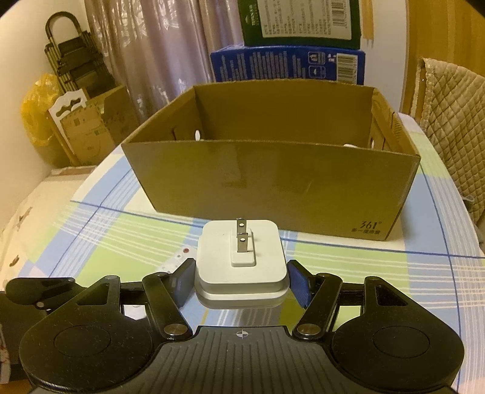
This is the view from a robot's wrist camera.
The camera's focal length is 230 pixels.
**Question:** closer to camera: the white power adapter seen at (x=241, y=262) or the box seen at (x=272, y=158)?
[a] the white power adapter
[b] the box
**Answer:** a

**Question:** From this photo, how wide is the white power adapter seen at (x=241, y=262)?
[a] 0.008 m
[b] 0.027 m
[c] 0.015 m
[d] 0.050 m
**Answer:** d

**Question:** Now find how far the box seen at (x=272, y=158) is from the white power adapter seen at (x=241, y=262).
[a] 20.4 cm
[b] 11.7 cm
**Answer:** b

